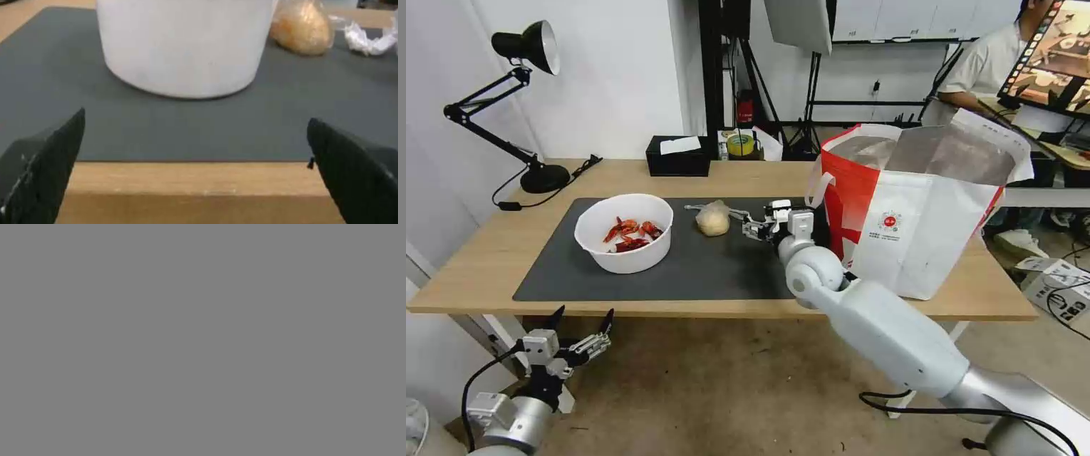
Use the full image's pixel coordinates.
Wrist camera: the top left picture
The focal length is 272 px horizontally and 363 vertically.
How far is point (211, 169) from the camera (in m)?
0.20
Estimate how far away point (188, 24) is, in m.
0.23
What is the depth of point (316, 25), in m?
0.40
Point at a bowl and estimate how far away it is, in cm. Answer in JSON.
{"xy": [186, 28], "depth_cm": 23.4}
